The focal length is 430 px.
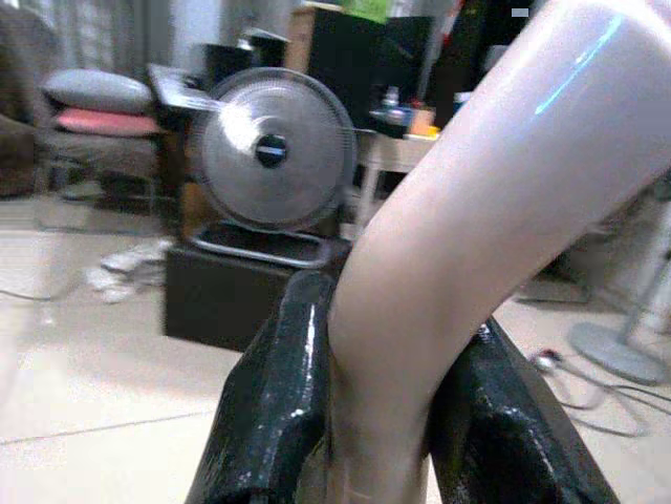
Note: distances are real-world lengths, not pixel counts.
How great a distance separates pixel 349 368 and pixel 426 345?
0.042 feet

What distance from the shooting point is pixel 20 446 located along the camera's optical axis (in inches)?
34.25

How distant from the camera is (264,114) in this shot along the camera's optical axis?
1065 mm

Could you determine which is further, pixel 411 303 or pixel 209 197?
pixel 209 197

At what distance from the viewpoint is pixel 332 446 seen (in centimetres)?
7.2

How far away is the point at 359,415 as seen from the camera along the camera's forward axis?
0.070m

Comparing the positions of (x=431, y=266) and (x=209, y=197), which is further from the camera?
(x=209, y=197)

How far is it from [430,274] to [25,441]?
3.682ft

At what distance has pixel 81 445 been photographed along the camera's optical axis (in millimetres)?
889

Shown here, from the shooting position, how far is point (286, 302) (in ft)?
0.232

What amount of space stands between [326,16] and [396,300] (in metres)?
1.242

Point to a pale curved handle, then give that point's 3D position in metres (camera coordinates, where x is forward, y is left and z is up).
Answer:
[472, 211], at (0.057, -0.019, 0.005)

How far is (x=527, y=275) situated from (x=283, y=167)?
1065mm

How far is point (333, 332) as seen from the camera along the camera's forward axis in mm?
67

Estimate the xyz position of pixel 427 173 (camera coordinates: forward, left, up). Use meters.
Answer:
(0.061, -0.013, 0.011)

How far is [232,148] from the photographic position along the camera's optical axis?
42.36 inches

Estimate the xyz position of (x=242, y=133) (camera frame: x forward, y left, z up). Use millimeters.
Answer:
(1071, 233, 288)
